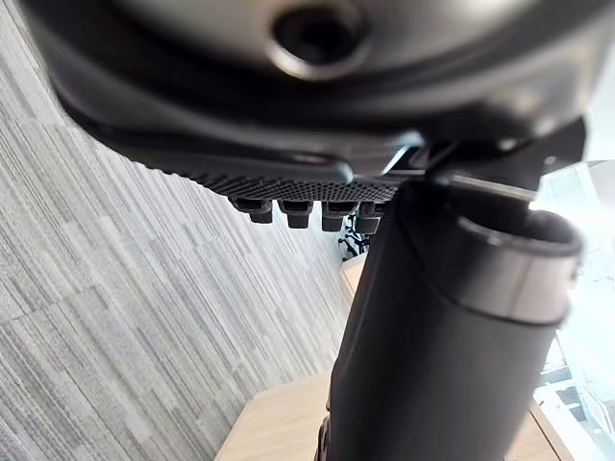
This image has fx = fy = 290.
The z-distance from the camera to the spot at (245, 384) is 41.5 inches.
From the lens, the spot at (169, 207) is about 41.5 inches away.
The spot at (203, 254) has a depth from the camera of 43.8 inches.
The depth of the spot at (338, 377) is 3.1 inches.
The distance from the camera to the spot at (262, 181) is 3.2 inches.
